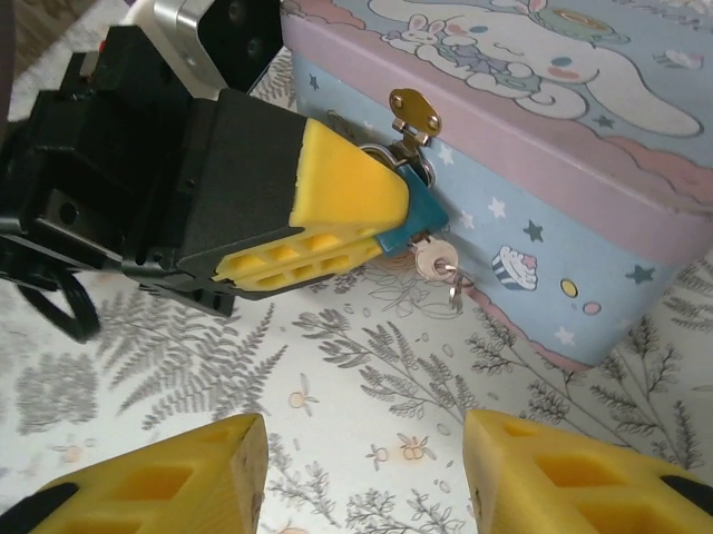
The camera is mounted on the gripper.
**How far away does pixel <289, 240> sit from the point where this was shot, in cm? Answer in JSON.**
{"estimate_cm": 12.9}

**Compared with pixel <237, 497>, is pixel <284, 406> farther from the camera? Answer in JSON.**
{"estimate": true}

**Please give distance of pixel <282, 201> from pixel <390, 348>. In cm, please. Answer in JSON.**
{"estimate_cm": 12.1}

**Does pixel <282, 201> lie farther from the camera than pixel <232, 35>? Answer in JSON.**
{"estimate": false}

